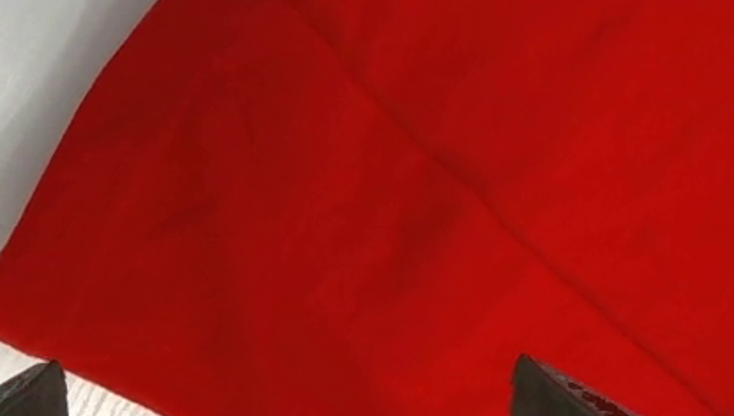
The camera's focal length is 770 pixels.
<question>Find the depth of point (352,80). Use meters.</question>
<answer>About 0.216 meters from the camera.</answer>
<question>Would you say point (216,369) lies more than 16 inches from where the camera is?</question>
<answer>No.</answer>
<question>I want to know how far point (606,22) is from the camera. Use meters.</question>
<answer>The camera is 0.249 meters from point (606,22).</answer>
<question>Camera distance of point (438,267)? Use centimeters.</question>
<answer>I'd say 24.1 centimeters.</answer>
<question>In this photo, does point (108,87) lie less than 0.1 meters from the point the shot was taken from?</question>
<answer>No.</answer>
